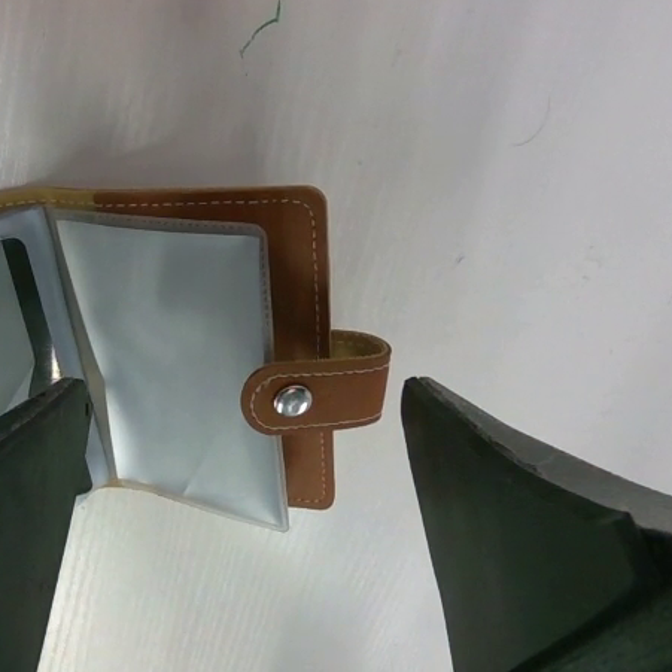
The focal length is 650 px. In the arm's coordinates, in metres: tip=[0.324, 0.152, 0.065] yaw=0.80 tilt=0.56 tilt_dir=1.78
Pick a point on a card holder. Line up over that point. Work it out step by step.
Card holder: at (330, 362)
Going straight down, the gripper lands at: (224, 359)
Gap right in the picture ≈ 0.023 m
Gap up in the picture ≈ 0.002 m
Picture right, in the arm's axes = (cos(yaw), sin(yaw)) = (cos(0.80), sin(0.80)) = (0.697, 0.717)
Picture up, in the arm's axes = (-sin(yaw), cos(yaw)) = (-0.717, 0.697)
Move = gap right · picture right + gap up · picture up = 0.023 · (0.697, 0.717) + 0.002 · (-0.717, 0.697) = (0.015, 0.018) m
New position = tip + move = (0.324, 0.152) + (0.015, 0.018) = (0.339, 0.170) m
Distance to move = √(0.015² + 0.018²) = 0.023 m
Already lined up (within 0.02 m)? 0.023 ≥ 0.02, so no
